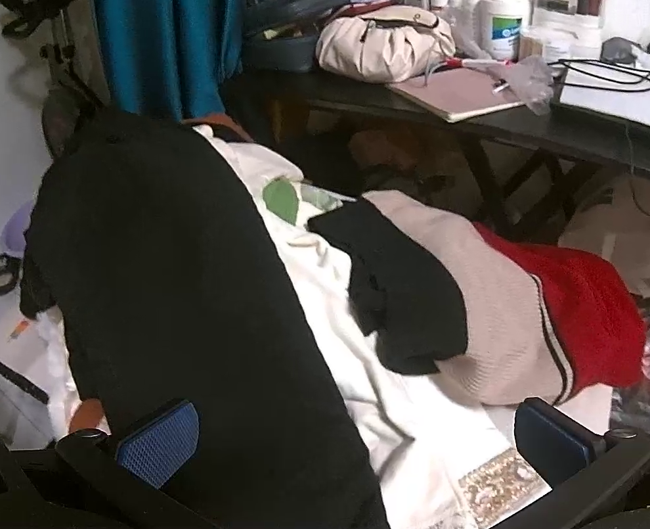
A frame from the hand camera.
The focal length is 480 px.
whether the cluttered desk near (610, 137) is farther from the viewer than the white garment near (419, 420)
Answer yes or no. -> Yes
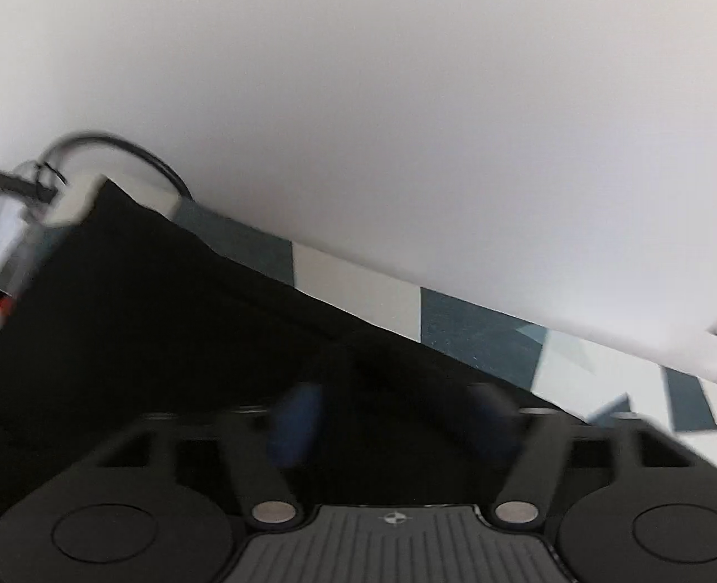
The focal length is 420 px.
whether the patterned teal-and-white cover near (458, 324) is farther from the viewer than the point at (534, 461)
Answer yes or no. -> Yes
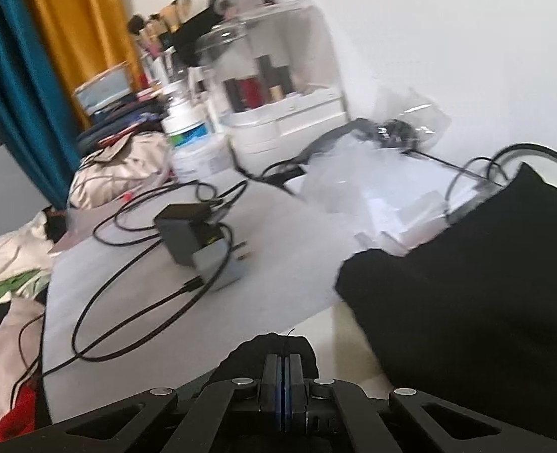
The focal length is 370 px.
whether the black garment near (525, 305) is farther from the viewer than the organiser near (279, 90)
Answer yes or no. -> No
